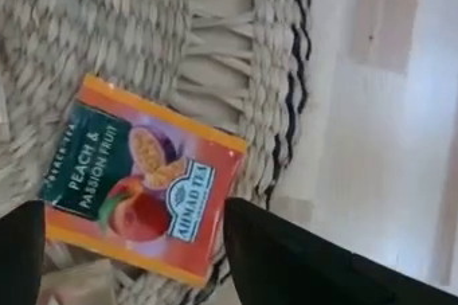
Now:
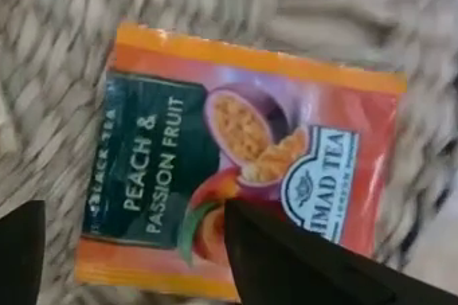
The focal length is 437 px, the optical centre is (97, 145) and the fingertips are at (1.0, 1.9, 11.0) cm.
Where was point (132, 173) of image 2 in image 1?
[78, 165]
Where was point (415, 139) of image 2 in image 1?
[250, 181]
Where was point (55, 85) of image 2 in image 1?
[37, 107]
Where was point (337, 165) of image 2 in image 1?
[200, 185]
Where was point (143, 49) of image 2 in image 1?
[98, 92]
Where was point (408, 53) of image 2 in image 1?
[249, 130]
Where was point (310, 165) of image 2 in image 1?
[185, 182]
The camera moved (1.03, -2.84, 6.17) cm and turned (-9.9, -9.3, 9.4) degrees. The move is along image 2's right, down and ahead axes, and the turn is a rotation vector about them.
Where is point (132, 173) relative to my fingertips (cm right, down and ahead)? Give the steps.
In image 1: (78, 165)
Lens distortion: small
Without the rotation = (78, 165) rotated by (9.9, 9.3, -9.4) degrees = (146, 86)
Disparity in y = 86 - 173 = -87 px
Pixels from centre = 86 - 145 = -59 px
Depth = (focal length * move down - pixels from centre * move ahead) / disparity = (437 * (-2.84) - (-59) * 6.17) / (-87) = (-1241.08 - (-364.03)) / (-87) = -877.05 / (-87) = 10.1 cm
Right of the camera = (x - centre x) * depth / focal length = (132 - 97) * 10.1 / 437 = 0.8 cm
Down from the camera = (y - centre y) * depth / focal length = (173 - 145) * 10.1 / 437 = 0.6 cm
From the fingertips = (right, down, depth) - fingertips = (0.8, 0.6, 10.1) - (1.0, 1.9, 11.0) = (-0.2, -1.3, -0.9) cm
Between the fingers? maybe
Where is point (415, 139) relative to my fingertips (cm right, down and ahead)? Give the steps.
In image 1: (250, 181)
Lens distortion: small
Without the rotation = (250, 181) rotated by (9.9, 9.3, -9.4) degrees = (334, 72)
Disparity in x = 334 - 415 = -81 px
Pixels from centre = 334 - 97 = 237 px
Depth = (focal length * move right - pixels from centre * move ahead) / disparity = (437 * 1.03 - 237 * 6.17) / (-81) = (450.11 - 1462.29) / (-81) = -1012.18 / (-81) = 12.5 cm
Right of the camera = (x - centre x) * depth / focal length = (415 - 97) * 12.5 / 437 = 9.1 cm
Down from the camera = (y - centre y) * depth / focal length = (139 - 145) * 12.5 / 437 = -0.2 cm
From the fingertips = (right, down, depth) - fingertips = (9.1, -0.2, 12.5) - (1.0, 1.9, 11.0) = (8.1, -2.1, 1.5) cm
Between the fingers? no
